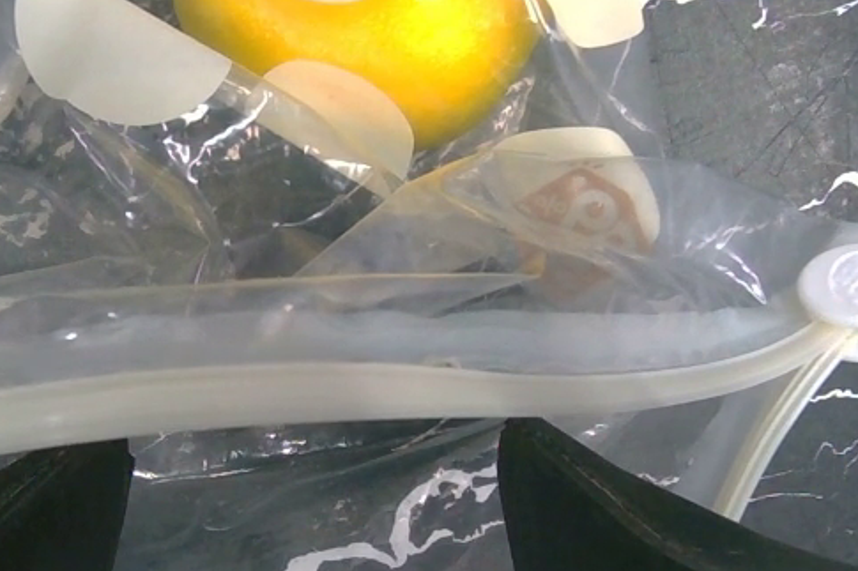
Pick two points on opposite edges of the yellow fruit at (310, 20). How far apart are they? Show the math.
Physical size ≈ 6.4 cm
Opposite edges: (179, 20), (533, 20)
Apparent size = 533 − 179 = 354 px
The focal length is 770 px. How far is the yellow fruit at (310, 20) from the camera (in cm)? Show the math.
Depth = focal length × physical size / apparent size = 770 × 6.4 / 354 = 13.9 cm
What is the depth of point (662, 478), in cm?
18.2
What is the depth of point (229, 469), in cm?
19.6
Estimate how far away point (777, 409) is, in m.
0.12
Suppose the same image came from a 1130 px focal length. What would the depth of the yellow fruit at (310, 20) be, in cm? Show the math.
Depth = focal length × physical size / apparent size = 1130 × 6.4 / 354 = 20.4 cm
